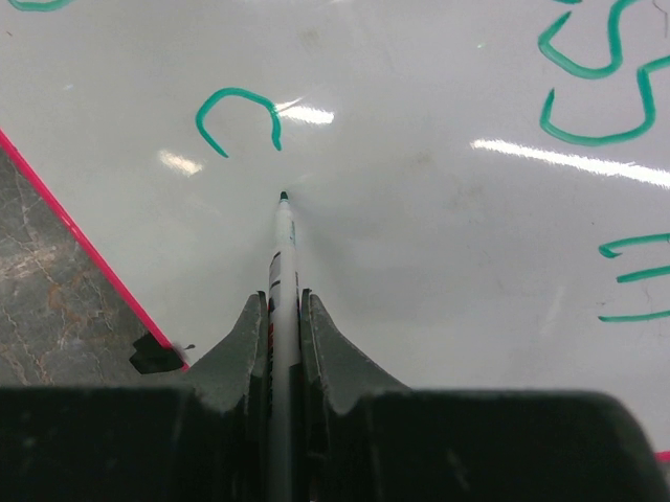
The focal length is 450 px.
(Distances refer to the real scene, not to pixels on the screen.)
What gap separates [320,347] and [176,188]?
0.131 meters

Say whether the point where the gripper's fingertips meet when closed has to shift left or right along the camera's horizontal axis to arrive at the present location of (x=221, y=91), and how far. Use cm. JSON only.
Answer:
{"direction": "left", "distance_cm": 2.8}

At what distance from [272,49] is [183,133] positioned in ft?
0.167

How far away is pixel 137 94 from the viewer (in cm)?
17.5

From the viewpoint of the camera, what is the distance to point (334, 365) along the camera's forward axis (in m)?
0.084

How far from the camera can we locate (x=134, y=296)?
0.230 m

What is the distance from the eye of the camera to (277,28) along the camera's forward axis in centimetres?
15.7

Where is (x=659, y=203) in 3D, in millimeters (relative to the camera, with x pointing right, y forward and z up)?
(115, 172, 17)

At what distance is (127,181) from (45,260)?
0.268 feet

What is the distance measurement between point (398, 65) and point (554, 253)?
0.096m

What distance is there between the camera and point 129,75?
0.172 metres

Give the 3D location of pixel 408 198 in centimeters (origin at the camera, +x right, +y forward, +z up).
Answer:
(2.9, 18.3, 2.1)

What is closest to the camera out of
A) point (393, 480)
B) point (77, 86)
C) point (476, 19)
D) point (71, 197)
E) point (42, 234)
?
point (393, 480)

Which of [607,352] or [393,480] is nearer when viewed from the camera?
[393,480]

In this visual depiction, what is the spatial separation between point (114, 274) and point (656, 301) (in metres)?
0.244

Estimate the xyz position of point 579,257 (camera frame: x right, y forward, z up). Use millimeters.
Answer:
(96, 187, -3)

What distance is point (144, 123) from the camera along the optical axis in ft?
0.595

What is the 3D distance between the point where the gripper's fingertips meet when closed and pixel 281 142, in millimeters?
67

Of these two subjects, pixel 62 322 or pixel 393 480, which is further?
pixel 62 322

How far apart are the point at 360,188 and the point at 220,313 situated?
0.100 meters

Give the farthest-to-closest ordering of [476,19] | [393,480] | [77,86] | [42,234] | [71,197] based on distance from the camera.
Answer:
[42,234] → [71,197] → [77,86] → [476,19] → [393,480]

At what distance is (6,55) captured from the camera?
6.83 inches

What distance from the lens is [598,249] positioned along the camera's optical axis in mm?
184

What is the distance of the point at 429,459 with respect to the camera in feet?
0.101

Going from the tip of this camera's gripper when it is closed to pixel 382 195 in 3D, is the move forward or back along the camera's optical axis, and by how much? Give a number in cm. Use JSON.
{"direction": "forward", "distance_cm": 3.6}

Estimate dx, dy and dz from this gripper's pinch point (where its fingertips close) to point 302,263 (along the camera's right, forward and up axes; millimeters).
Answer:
(0, 57, 12)

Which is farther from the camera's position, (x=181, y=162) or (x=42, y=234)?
(x=42, y=234)
